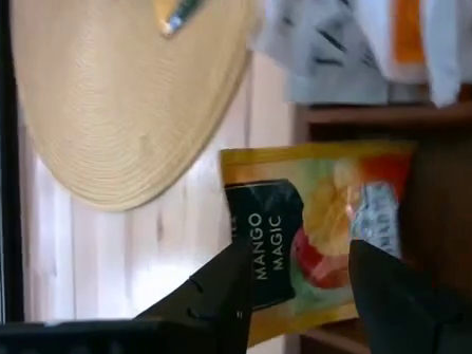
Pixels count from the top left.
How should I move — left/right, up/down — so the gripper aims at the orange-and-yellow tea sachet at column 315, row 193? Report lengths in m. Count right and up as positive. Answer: (+0.004, +0.016)
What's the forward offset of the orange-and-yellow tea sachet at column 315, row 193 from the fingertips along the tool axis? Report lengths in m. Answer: 0.013
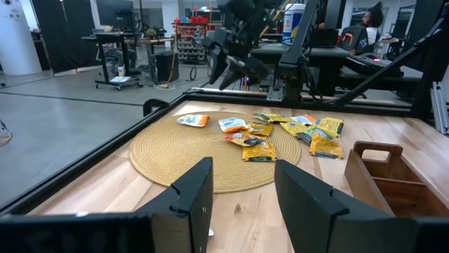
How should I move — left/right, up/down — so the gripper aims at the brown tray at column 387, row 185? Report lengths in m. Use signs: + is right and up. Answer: (+0.213, -0.125)
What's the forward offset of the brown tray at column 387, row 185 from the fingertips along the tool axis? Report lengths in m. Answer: 0.171
